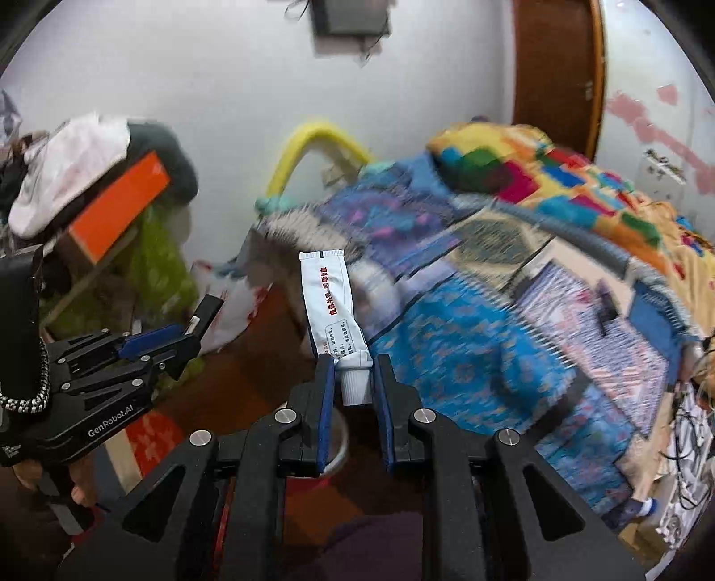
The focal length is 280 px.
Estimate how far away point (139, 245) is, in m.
0.461
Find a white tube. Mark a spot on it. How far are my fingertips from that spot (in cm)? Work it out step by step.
Where the fingertips would meet: pixel (351, 371), depth ≈ 12.9 cm
White tube: pixel (336, 334), depth ≈ 13.2 cm
Forward = object depth - fingertip depth = 13.2 - 12.9 = 0.3 cm
Right of the fingertips ≈ -0.7 cm
Down from the fingertips ≈ -1.8 cm
Total distance = √(forward² + right² + down²) = √(0.3² + (-0.7)² + (-1.8)²) = 2.0 cm
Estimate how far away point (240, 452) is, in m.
0.061
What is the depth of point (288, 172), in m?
1.059
